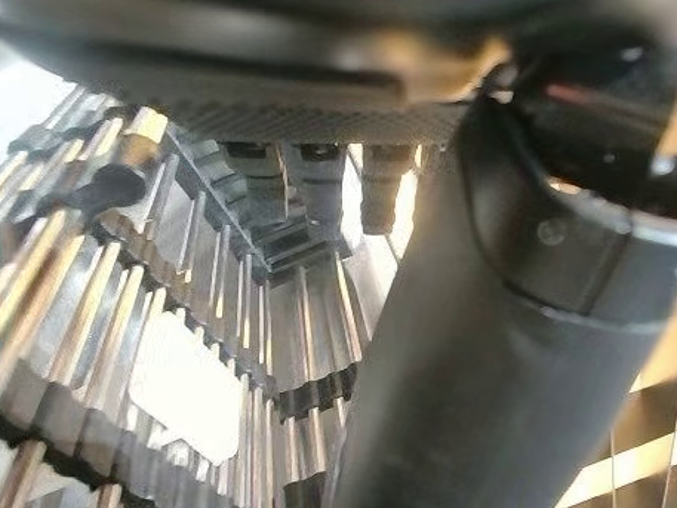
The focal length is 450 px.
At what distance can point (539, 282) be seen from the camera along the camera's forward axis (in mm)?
48

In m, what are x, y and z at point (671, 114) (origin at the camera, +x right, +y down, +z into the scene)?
(0.037, -0.015, 0.047)

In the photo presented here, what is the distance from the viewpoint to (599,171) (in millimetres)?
50

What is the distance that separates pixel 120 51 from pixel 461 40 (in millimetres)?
40

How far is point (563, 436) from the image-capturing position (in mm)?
56

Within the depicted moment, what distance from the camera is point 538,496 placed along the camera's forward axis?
62 millimetres

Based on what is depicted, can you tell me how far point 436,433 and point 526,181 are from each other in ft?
0.119

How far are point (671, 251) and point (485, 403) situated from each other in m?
0.028

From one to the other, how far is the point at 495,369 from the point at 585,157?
2.7 cm

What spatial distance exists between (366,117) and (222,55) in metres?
0.024

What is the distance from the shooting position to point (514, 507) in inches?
2.48

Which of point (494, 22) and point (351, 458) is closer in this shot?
point (494, 22)

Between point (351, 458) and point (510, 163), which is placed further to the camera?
point (351, 458)

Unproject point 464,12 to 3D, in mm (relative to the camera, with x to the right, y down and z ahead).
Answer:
(13, -25, 47)

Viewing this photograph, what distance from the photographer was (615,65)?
0.153 ft

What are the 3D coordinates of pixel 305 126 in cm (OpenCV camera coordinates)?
(-0.5, -2.1, 7.4)

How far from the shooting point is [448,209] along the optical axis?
5.5cm

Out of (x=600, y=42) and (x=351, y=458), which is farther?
(x=351, y=458)

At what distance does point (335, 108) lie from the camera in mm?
64

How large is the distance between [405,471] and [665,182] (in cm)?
5.3

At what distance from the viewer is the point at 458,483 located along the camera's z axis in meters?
0.062
